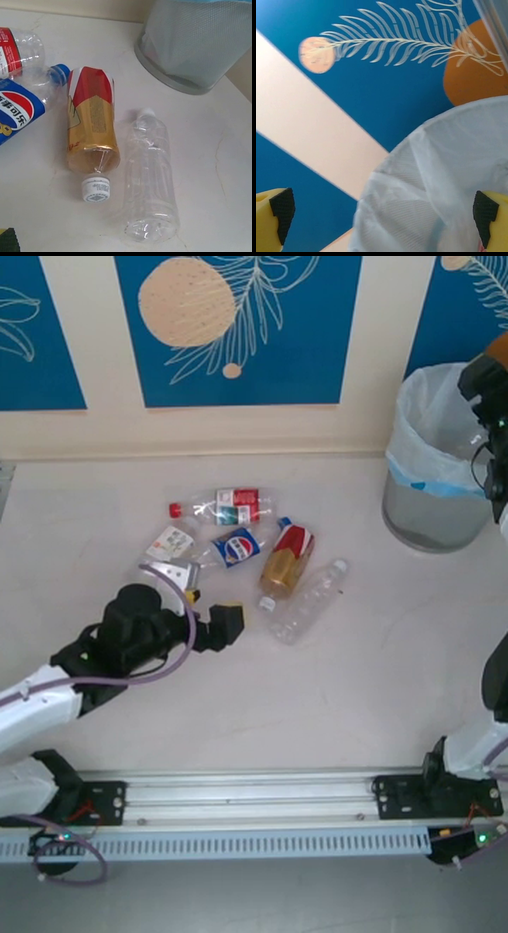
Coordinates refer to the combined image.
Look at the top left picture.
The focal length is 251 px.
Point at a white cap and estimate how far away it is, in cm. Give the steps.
Position in the image: (96, 188)
Opposite edges: (82, 189), (109, 189)
Size in the image = 109 - 82 = 27 px
Real size ≈ 2.9 cm
Depth = focal length × real size / size in the image = 251 × 2.9 / 27 = 27.0 cm
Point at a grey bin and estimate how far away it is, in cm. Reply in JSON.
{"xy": [204, 40], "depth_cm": 44.0}
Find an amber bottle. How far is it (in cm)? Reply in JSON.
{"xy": [92, 123], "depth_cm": 28.8}
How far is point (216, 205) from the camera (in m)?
0.379
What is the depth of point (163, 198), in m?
0.264
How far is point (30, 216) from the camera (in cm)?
26.1
